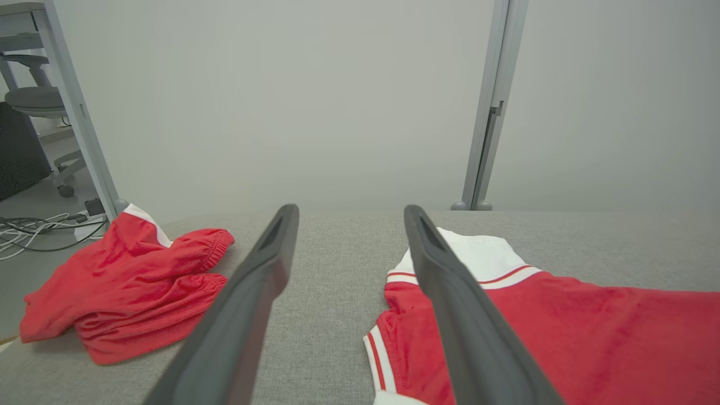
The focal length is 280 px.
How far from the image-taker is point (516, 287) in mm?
265

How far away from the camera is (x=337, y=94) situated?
629 millimetres

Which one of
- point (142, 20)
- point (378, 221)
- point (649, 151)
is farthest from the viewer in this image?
point (649, 151)

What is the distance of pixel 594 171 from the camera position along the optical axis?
694mm

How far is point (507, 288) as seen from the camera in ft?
0.873

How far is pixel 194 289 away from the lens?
24.7 centimetres

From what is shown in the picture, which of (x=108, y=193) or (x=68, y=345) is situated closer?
(x=68, y=345)

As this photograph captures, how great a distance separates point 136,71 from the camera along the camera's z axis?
61.5 cm

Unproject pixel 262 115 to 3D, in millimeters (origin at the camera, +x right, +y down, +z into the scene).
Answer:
(-234, -192, 654)

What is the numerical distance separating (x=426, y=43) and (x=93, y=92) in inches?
31.55

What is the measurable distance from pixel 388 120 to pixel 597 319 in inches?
20.87

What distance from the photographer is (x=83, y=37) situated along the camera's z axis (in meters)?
0.582

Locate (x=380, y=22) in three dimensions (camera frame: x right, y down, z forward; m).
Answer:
(0.043, -0.361, 0.565)

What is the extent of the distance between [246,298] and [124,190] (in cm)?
93.6

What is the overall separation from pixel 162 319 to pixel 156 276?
37 millimetres

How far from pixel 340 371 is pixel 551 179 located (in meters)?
0.742

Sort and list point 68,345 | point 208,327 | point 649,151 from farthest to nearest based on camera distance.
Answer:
point 649,151, point 68,345, point 208,327

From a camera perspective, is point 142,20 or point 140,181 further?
point 140,181

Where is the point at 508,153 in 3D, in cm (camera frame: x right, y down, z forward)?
(37.3, -10.5, 68.3)

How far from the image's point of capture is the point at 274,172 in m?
0.717

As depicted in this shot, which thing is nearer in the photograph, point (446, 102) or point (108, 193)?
point (446, 102)

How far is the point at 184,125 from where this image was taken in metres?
0.669

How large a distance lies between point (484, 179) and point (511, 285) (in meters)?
0.498
